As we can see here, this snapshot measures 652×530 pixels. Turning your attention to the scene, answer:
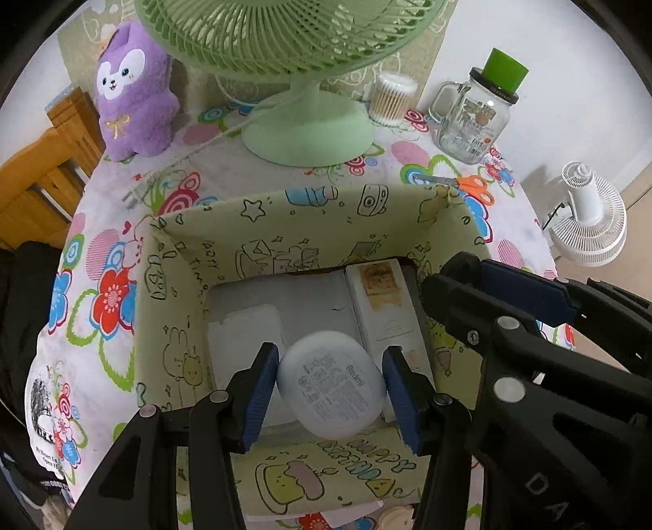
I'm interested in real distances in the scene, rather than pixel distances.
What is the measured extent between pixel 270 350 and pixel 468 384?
0.423 ft

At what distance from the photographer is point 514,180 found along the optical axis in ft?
1.035

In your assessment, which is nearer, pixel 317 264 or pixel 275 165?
pixel 317 264

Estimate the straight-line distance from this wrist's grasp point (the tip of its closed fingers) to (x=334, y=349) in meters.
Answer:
0.027

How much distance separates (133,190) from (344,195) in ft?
0.918

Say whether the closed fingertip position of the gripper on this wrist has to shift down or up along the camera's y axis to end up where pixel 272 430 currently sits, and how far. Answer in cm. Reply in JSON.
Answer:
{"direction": "down", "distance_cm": 5.7}

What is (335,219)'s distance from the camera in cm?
14.1

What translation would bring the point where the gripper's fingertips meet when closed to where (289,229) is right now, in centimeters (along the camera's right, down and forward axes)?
(-2.2, -6.6, 1.0)

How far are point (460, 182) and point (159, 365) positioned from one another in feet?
1.203

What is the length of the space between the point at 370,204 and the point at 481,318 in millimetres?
88

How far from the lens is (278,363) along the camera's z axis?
0.116m

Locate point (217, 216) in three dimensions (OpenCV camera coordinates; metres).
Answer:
(-0.058, -0.036, 0.120)

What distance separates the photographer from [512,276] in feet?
0.301

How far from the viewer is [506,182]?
308mm

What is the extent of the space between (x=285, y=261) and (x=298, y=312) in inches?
1.80

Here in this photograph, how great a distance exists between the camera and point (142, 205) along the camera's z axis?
22.1 centimetres

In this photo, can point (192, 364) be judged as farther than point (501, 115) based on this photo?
No

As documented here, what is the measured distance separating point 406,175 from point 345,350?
248 millimetres

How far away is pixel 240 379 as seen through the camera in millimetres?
86

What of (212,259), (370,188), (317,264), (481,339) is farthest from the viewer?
(317,264)

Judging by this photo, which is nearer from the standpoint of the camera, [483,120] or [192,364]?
[192,364]

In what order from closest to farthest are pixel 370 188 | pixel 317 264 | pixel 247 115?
pixel 370 188 < pixel 317 264 < pixel 247 115

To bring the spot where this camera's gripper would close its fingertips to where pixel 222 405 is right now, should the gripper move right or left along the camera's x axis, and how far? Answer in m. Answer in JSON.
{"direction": "left", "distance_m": 0.034}

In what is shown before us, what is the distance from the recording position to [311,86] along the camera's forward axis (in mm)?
213

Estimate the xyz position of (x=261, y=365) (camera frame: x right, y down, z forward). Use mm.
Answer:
(-27, 33, 95)

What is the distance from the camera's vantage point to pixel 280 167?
10.03 inches

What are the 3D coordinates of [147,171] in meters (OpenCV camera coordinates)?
(-0.238, -0.149, 0.240)
